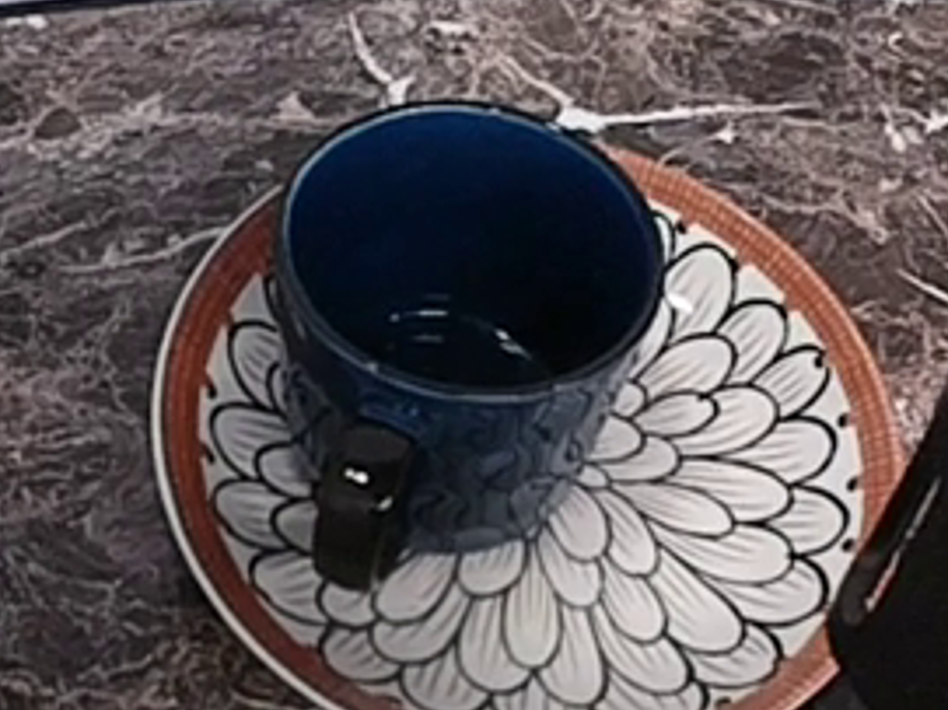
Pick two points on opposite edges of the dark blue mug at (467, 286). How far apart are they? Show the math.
True size ≈ 11.0 cm
Edge pixels: (436, 105), (511, 536)
Apparent size = √((511 − 436)² + (536 − 105)²) = 437 px
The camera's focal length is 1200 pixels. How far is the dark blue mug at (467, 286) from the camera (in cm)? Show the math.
Distance from the camera = focal length × true size / apparent size = 1200 × 11.0 / 437 = 30.2 cm
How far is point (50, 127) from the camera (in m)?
0.41
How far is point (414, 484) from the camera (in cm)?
26.8
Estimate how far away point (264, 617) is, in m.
0.28
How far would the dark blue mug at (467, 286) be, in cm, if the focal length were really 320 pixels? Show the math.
Distance from the camera = focal length × true size / apparent size = 320 × 11.0 / 437 = 8.1 cm
